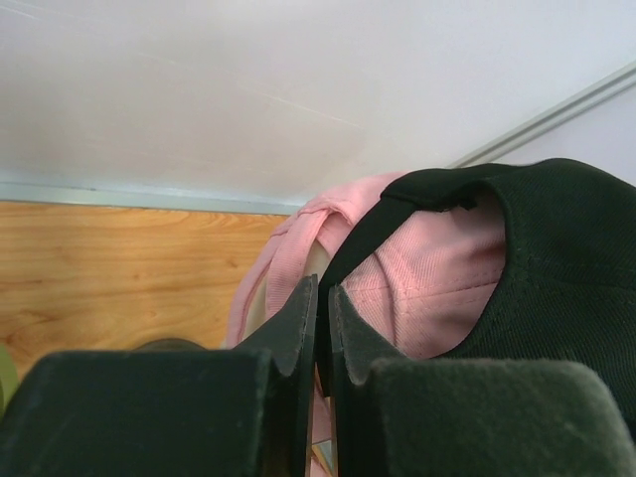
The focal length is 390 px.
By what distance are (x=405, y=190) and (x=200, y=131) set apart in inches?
14.60

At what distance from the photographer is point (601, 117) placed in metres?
0.659

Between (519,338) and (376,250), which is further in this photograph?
(376,250)

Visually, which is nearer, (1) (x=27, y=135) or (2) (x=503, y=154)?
(1) (x=27, y=135)

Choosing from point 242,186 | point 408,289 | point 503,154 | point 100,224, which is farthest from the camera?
point 503,154

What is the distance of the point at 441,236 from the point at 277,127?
392 millimetres

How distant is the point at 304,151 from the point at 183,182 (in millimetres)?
185

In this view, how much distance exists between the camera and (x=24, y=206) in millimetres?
438

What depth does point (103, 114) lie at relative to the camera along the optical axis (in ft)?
1.289

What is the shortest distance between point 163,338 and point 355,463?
0.491 m

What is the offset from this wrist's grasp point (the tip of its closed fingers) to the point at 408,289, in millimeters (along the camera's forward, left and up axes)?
(3, -34, 0)

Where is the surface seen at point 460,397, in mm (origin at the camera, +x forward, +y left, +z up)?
(32, -11, -13)

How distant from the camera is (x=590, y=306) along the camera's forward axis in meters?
0.133

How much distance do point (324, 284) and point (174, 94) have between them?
34.4cm

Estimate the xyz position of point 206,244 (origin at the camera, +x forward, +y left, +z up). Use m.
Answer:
(0.589, 0.179, -0.004)

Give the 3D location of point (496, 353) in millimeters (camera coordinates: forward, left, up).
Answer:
(129, -58, -37)

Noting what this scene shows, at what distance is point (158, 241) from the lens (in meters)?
0.536

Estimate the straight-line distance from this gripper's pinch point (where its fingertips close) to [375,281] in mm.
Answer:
22

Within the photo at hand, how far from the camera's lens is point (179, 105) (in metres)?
0.412

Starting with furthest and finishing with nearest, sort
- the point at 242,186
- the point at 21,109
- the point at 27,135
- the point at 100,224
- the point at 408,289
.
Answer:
the point at 242,186
the point at 100,224
the point at 27,135
the point at 21,109
the point at 408,289

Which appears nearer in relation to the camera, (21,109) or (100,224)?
(21,109)

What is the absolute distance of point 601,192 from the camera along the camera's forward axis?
0.152 meters

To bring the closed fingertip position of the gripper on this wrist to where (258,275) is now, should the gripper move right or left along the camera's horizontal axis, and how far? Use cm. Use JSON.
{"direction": "left", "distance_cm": 2.8}

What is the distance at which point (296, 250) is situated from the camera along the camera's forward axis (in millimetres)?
161

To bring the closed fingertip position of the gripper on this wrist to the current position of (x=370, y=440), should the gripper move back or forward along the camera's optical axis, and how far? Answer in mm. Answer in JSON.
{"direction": "back", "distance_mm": 111}

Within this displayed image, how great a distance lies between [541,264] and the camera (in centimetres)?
13.9

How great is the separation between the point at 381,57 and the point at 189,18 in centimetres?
21.1
